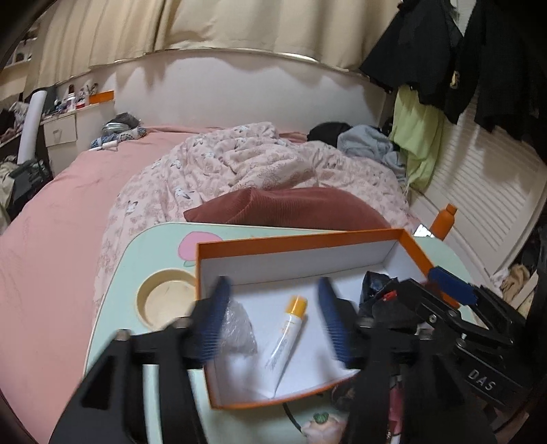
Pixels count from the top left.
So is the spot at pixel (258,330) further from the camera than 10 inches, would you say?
No
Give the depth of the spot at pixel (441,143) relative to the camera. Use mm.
673
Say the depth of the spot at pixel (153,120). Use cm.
110.6
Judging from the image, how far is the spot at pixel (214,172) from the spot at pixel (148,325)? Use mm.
610
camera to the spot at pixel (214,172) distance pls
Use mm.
692
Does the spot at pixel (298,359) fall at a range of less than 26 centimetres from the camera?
Yes
